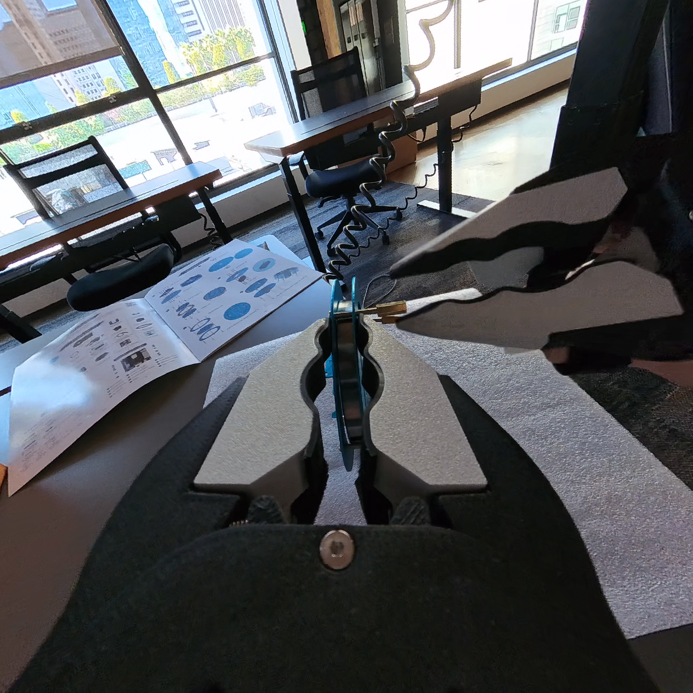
Question: Please report the distance between the lens and the point at <305, 7>. Answer in inches.
Answer: Maybe 98.9 inches.

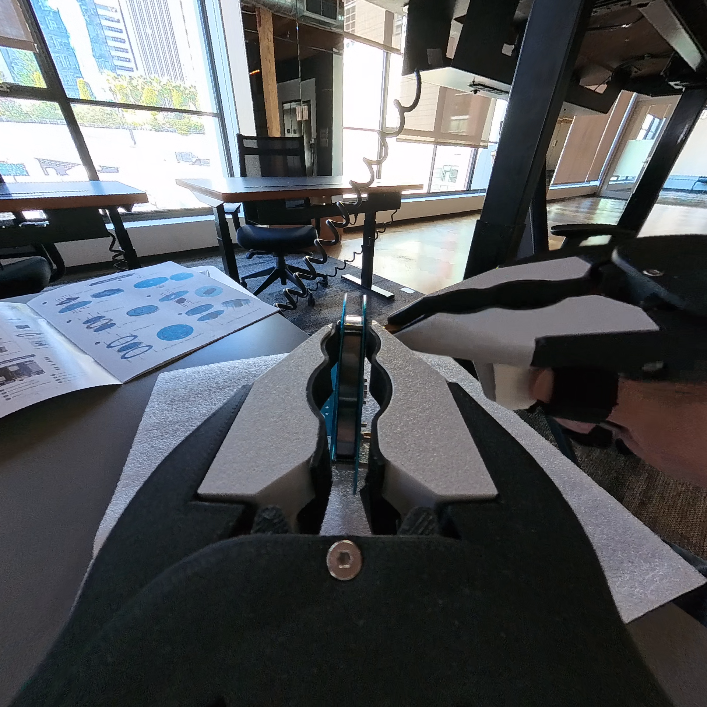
Question: Please report the distance between the lens and the point at <312, 9>. Answer in inches.
Answer: Maybe 95.9 inches.

